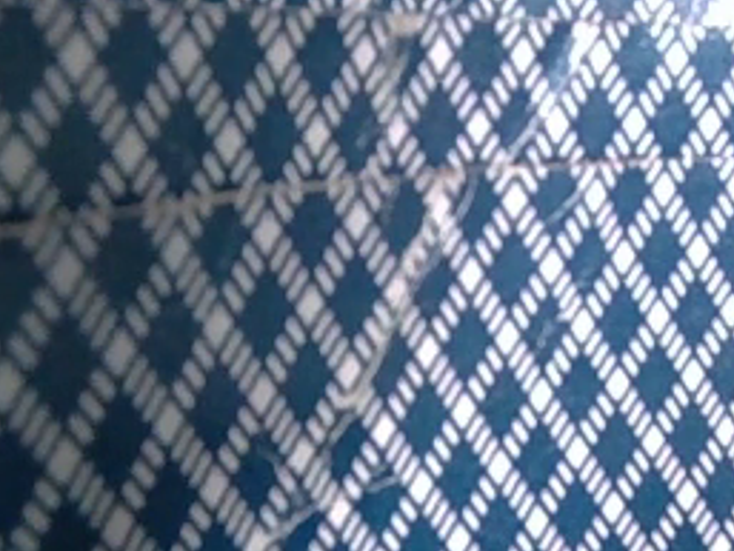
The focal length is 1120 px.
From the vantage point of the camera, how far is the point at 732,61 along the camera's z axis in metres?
0.049

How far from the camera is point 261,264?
42mm

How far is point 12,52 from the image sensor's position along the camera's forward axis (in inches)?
1.53

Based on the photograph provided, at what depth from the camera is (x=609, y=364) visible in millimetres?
48

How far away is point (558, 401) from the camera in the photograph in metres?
0.048

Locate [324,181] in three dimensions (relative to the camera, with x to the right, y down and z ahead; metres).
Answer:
(-0.002, -0.004, 0.043)

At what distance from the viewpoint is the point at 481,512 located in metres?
0.047

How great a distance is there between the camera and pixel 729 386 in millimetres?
50

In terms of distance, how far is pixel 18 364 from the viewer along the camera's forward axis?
39 millimetres

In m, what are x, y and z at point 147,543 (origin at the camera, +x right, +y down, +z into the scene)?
(-0.008, 0.010, 0.042)

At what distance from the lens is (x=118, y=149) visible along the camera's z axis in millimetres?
40

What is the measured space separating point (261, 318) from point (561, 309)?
0.51 inches

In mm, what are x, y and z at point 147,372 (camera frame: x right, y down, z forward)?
(-8, 3, 41)
